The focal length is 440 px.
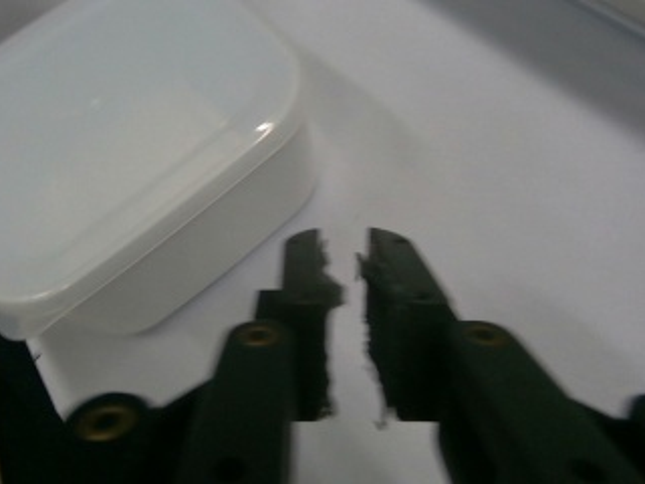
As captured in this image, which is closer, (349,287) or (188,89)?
(188,89)

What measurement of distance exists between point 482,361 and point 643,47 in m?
0.212

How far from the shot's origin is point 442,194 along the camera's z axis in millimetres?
189

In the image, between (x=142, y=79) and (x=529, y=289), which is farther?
(x=529, y=289)

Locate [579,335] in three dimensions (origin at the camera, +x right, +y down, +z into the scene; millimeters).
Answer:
(93, 34, 161)

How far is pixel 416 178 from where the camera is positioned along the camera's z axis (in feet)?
0.634

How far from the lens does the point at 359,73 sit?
8.62 inches

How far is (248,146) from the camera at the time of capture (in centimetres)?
13.3

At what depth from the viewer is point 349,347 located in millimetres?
170

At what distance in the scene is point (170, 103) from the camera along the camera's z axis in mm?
142

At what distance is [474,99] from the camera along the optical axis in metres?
0.204

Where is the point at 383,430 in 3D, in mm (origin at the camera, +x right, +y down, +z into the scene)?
(22, 68, 158)

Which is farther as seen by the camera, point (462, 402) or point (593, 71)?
point (593, 71)

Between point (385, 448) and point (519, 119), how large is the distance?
14.9cm

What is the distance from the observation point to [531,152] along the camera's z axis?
0.191 metres

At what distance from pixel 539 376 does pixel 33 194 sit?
14.6cm

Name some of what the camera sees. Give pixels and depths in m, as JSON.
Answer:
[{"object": "container", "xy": [101, 152], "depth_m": 0.138}]

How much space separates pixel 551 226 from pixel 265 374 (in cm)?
15.4
